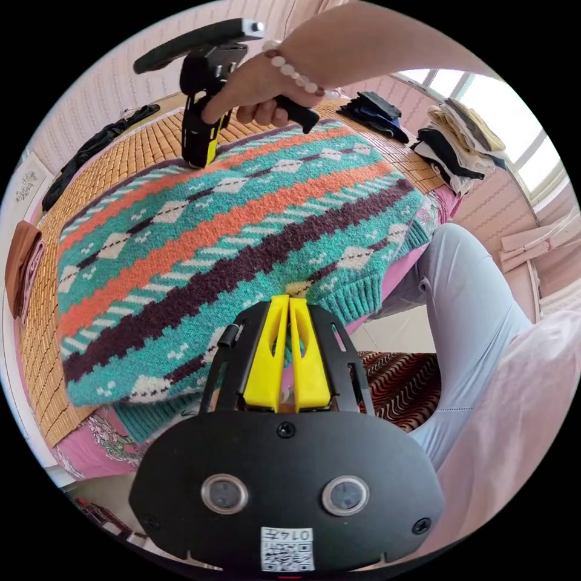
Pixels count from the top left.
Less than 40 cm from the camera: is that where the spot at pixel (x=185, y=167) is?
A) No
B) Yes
B) Yes

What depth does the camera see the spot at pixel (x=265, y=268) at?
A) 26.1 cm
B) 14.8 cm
B) 14.8 cm

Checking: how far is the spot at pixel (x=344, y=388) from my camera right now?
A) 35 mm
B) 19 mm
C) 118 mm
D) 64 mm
D) 64 mm

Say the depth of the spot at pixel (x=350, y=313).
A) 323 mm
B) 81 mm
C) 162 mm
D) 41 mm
C) 162 mm

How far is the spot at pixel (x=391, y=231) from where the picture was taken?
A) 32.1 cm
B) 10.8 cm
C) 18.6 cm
C) 18.6 cm

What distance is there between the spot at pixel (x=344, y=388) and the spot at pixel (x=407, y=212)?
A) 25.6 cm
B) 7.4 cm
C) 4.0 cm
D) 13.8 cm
A) 25.6 cm

